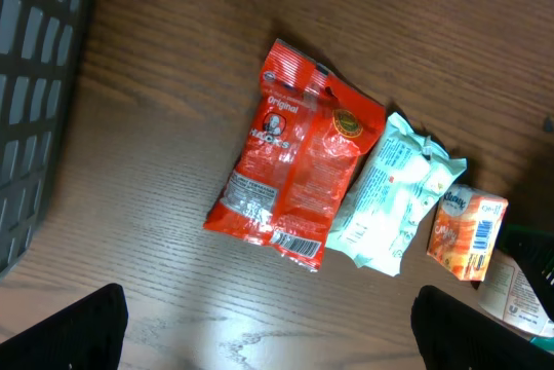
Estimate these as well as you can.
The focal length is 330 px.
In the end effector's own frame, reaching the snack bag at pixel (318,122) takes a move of 1.6 in to the right, 0.1 in up and 7.2 in forward.
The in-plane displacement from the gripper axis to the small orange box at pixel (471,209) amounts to 6.6 in to the right and 2.5 in down.
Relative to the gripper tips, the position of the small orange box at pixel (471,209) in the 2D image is higher.
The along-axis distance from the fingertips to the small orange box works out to 6.5 in.
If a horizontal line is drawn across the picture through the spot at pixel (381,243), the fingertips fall below it.
